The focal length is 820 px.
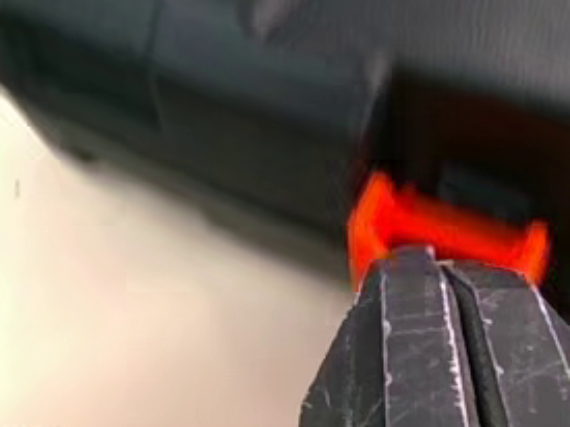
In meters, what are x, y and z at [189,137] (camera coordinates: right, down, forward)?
(-0.017, -0.014, 0.157)

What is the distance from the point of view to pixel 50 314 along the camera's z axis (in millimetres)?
184

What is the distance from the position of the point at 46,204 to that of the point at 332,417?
5.85 inches

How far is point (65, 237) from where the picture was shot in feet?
0.639

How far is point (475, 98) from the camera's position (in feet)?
0.404

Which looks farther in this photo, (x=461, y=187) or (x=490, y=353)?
(x=461, y=187)

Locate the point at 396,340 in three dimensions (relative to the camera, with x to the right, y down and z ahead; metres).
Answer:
(0.010, 0.011, 0.069)

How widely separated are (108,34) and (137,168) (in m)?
0.039

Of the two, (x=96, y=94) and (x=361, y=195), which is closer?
(x=361, y=195)

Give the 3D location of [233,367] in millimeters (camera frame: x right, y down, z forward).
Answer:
(-10, 31, 169)

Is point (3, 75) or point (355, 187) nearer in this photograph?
point (355, 187)

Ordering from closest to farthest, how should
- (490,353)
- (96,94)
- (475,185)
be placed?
(490,353) → (475,185) → (96,94)

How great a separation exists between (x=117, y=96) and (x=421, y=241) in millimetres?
67

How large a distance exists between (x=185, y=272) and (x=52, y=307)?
30mm

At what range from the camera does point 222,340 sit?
17.2 cm

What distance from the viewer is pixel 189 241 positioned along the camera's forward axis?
0.188 meters

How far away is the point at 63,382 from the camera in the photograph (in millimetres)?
174

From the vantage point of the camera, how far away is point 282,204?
0.157 meters

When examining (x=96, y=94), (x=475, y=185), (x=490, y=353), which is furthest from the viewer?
(x=96, y=94)

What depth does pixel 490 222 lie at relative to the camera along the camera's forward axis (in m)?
0.131

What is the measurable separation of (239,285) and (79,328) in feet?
0.115

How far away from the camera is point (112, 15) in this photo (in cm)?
15.0

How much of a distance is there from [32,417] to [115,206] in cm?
5.1
